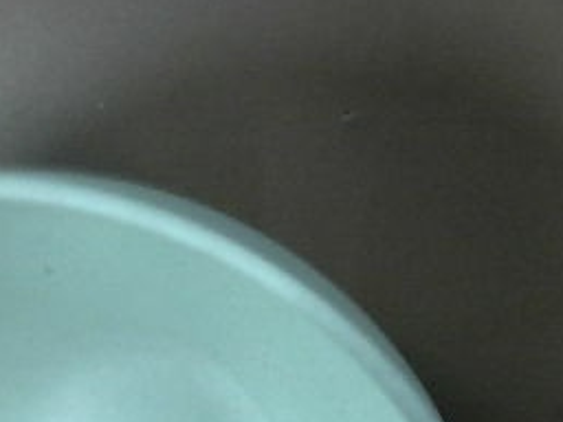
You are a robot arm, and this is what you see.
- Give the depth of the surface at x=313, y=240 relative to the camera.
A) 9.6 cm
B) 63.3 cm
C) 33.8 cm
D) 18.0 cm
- D) 18.0 cm
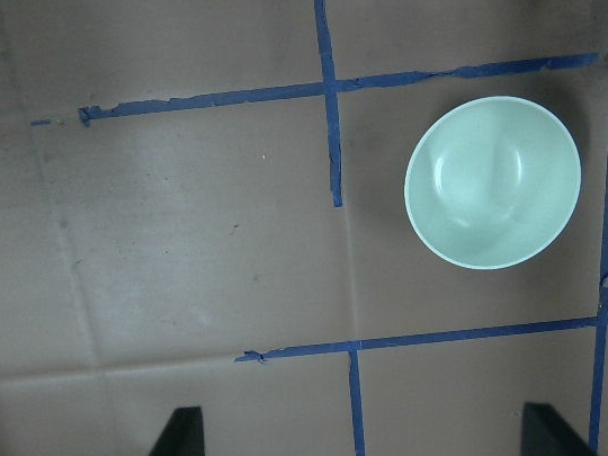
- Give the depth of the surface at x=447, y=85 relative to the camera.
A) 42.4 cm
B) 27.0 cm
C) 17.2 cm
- A) 42.4 cm
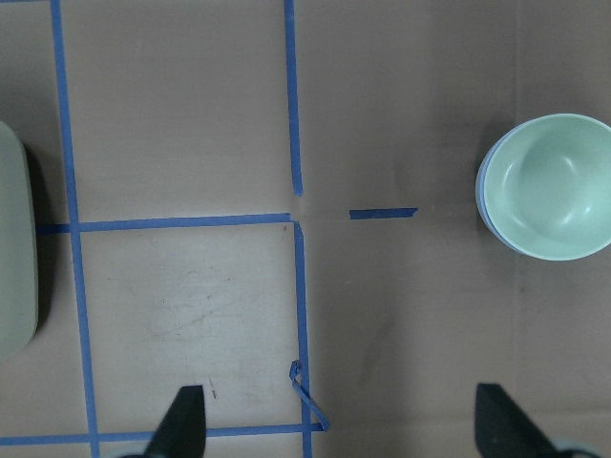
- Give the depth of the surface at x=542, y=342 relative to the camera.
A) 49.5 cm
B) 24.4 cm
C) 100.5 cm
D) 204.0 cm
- A) 49.5 cm
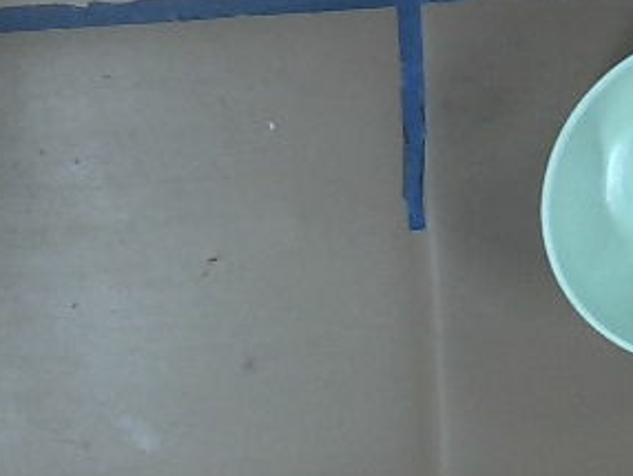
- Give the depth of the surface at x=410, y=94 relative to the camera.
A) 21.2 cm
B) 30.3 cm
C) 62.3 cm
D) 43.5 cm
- D) 43.5 cm
